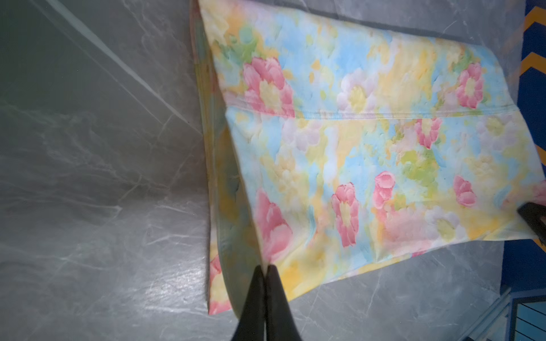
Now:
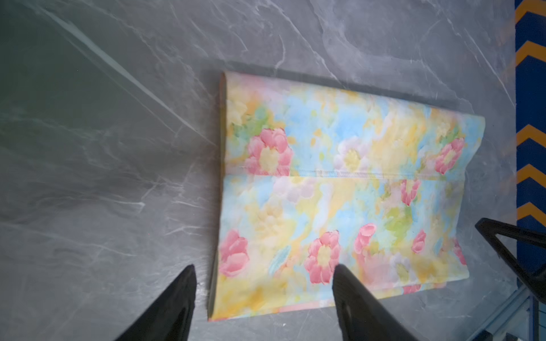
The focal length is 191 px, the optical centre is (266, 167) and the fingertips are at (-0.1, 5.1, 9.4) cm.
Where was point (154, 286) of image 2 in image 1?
[131, 305]
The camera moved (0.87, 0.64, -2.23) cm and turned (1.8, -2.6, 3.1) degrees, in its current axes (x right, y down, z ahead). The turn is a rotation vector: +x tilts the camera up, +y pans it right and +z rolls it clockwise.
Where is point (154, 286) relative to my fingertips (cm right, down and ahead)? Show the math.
Same point in image 1: (131, 305)
Lens distortion: small
Corrected for the turn = (131, 305) rotated by (-1.8, 2.6, -3.1) degrees = (148, 317)
Parallax in y = 317 - 286 = 31 px
Pixels from centre = 317 - 167 = 150 px
Depth = (focal length * move down - pixels from centre * move ahead) / parallax = (191 * 0.64 - 150 * (-2.23)) / 31 = (122.24 - (-334.5)) / 31 = 456.74 / 31 = 14.7 cm
Right of the camera ≈ -8.6 cm
Down from the camera ≈ 8.6 cm
Offset = (right, down, depth) - fingertips = (-8.6, 8.6, 14.7) - (-0.1, 5.1, 9.4) = (-8.5, 3.5, 5.3) cm
Would the fingertips close on that exact spot? no
